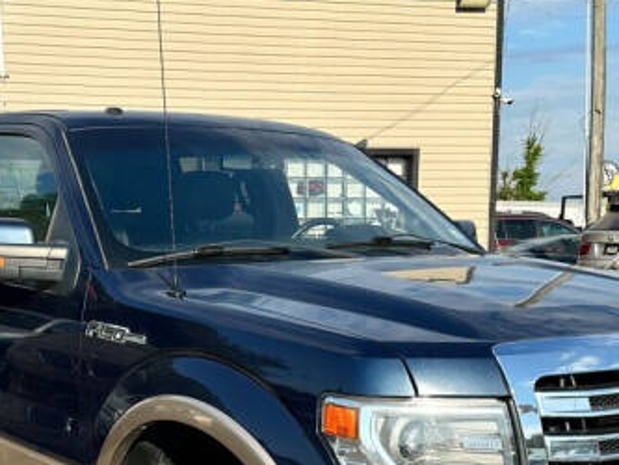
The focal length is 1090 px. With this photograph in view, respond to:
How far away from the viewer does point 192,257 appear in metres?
3.71

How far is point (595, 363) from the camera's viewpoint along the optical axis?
9.10 ft

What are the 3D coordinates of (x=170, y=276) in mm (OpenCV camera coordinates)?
(-451, 141, 3511)

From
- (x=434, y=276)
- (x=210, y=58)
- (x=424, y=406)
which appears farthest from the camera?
(x=210, y=58)

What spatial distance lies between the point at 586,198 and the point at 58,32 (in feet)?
28.1

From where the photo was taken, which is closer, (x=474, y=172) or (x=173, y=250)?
(x=173, y=250)

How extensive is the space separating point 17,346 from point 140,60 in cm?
1127

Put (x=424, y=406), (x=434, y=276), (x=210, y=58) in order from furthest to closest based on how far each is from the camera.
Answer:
(x=210, y=58), (x=434, y=276), (x=424, y=406)

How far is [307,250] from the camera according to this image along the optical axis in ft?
12.9

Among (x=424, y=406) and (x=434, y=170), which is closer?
(x=424, y=406)

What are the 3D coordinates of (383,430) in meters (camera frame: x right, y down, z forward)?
(0.18, 0.48, 2.62)

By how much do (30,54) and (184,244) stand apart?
11.1m

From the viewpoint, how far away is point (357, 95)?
15950 mm

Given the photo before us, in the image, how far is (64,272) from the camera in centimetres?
371

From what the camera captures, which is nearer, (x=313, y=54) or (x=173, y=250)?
(x=173, y=250)

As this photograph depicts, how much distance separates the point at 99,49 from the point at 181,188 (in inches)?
432

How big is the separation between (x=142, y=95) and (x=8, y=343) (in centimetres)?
1118

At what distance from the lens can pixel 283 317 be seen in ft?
9.85

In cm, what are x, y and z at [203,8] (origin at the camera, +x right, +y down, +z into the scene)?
(-144, -299, 1503)

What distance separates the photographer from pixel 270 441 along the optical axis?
279 cm

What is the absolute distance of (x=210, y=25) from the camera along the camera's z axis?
15.1 metres

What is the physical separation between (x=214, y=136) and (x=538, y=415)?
2.07m

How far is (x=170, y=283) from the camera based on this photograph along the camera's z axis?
346 centimetres
